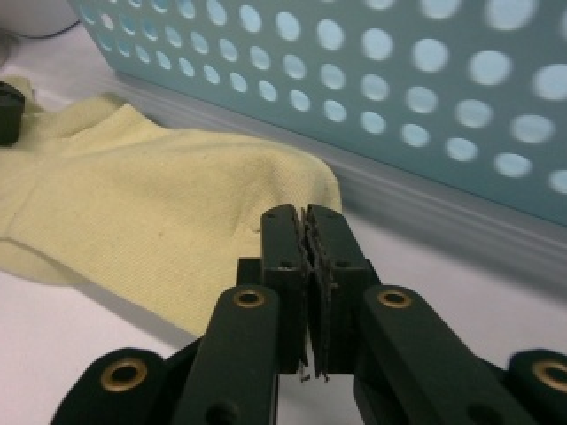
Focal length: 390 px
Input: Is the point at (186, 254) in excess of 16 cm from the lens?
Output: No
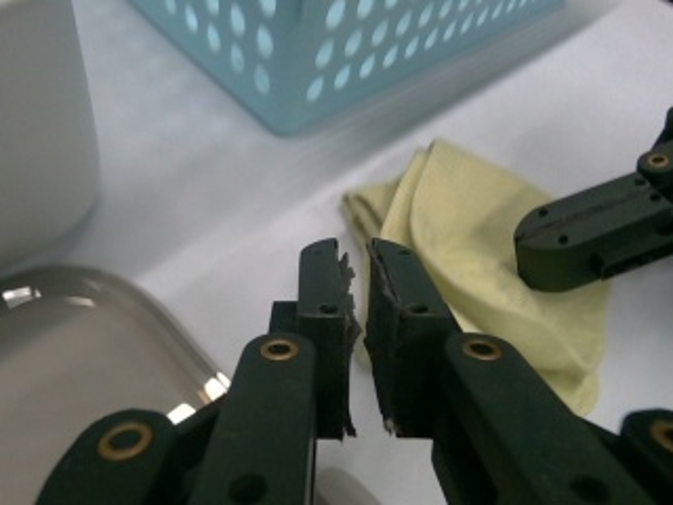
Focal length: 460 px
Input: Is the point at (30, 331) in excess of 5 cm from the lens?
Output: Yes
